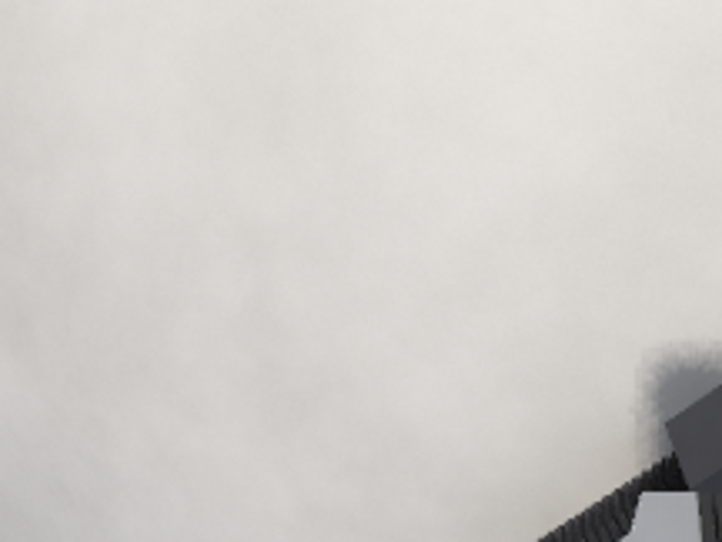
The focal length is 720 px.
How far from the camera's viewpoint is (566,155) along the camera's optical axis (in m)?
0.152

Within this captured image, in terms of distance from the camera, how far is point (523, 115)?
0.503 feet

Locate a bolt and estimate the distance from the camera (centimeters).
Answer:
(710, 460), 13.2 centimeters

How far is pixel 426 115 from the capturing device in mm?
162

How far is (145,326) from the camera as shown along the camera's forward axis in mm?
217

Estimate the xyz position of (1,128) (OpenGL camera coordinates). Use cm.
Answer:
(-12.0, 4.6, -21.8)

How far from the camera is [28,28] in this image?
0.202 metres

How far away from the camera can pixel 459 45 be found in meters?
0.154

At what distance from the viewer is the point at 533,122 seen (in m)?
0.153

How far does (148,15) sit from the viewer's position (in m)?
0.183
